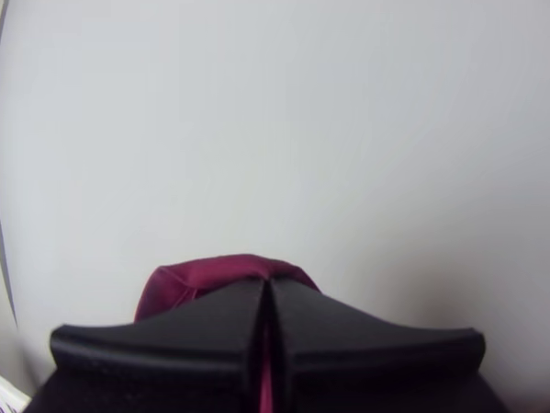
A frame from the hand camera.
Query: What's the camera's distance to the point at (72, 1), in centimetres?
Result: about 33.9 centimetres
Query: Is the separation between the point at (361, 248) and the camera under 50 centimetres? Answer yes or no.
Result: yes
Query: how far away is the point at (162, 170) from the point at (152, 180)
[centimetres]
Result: about 2.0 centimetres
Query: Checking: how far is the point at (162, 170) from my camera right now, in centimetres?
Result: about 37.0 centimetres
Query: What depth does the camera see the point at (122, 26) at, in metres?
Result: about 0.338 metres
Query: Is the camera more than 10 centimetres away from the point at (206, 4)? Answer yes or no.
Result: yes
